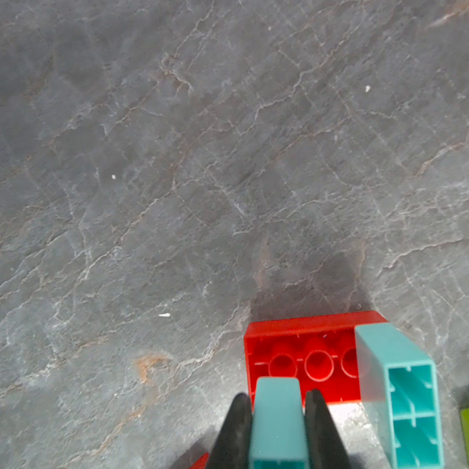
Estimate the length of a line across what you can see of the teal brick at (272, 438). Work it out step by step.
Real size ≈ 1.3 cm
Opposite edges: (251, 438), (306, 438)
Apparent size = 306 − 251 = 55 px
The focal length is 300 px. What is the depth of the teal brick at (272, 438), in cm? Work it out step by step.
Depth = focal length × real size / apparent size = 300 × 1.3 / 55 = 7.1 cm
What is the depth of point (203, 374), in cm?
15.5
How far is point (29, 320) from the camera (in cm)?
15.7
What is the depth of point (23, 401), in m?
0.157
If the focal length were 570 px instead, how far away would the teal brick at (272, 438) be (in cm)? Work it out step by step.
Depth = focal length × real size / apparent size = 570 × 1.3 / 55 = 13.5 cm
